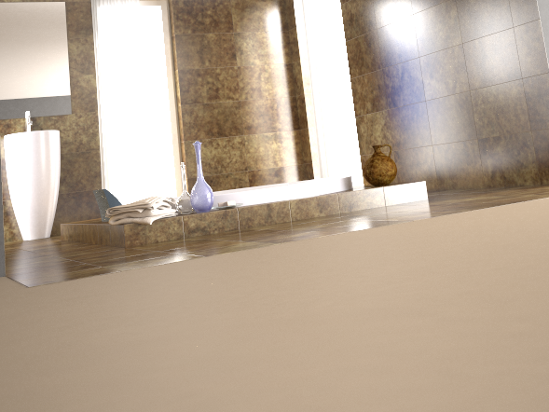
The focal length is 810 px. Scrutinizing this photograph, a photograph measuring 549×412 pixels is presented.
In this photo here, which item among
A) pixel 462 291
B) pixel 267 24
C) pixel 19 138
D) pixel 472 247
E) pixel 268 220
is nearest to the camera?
pixel 462 291

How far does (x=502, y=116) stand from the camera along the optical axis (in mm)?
5597

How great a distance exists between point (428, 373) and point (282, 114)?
7.45 m

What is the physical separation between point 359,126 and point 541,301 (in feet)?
19.6

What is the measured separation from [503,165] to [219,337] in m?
4.41

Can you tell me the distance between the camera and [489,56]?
5.61 meters

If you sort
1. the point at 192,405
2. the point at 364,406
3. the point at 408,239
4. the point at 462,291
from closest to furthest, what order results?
the point at 364,406
the point at 192,405
the point at 462,291
the point at 408,239

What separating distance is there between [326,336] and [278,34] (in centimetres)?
730

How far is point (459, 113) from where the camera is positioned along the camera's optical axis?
604cm

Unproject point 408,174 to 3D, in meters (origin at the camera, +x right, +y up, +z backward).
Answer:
(1.12, 0.25, -6.81)

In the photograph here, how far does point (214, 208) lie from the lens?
489 centimetres

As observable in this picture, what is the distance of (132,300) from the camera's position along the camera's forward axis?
2.37 m

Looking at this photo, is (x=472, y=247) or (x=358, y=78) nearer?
(x=472, y=247)

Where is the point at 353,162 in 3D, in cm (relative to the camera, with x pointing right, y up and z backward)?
(81, 44, -843)

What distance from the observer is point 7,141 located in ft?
23.5

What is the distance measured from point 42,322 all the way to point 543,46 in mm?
3939

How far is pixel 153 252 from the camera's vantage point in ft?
13.2

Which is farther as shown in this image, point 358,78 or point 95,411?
point 358,78

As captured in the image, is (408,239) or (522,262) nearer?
(522,262)

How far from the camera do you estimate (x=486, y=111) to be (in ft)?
18.9

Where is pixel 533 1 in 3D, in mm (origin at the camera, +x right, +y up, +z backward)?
(1717, 1315, -5108)

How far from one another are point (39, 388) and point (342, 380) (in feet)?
1.74

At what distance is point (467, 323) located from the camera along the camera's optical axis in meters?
1.44
